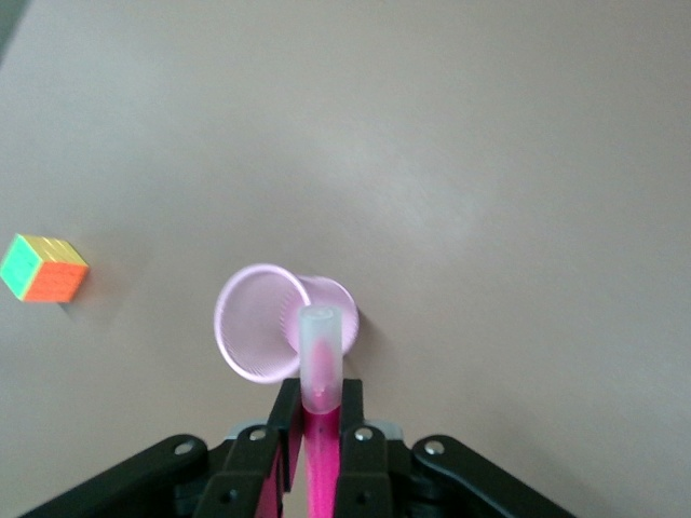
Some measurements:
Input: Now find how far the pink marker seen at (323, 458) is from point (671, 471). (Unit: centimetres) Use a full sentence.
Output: In the real scene, point (671, 471) and the pink marker seen at (323, 458) are separated by 28.6 cm, point to point.
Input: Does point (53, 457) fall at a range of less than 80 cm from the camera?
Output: yep
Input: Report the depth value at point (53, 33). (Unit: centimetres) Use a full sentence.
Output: Looking through the camera, point (53, 33) is about 62.0 cm away.
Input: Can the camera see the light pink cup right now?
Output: yep
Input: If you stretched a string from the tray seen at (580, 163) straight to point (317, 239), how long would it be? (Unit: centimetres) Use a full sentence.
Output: This photo doesn't show any tray.
